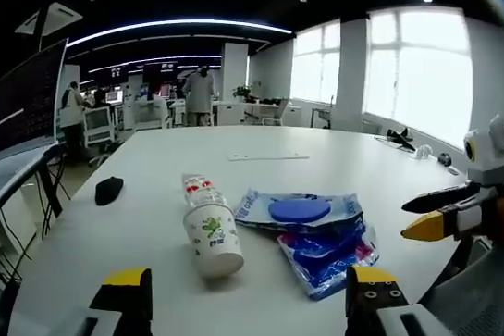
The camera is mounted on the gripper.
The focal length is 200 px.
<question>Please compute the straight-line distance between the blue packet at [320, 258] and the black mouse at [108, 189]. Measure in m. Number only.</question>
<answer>0.428</answer>
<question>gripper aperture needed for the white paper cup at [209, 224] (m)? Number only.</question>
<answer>0.053</answer>
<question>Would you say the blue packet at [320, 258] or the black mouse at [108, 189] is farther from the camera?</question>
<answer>black mouse</answer>
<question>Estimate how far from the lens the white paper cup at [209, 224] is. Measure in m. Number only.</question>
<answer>0.227</answer>
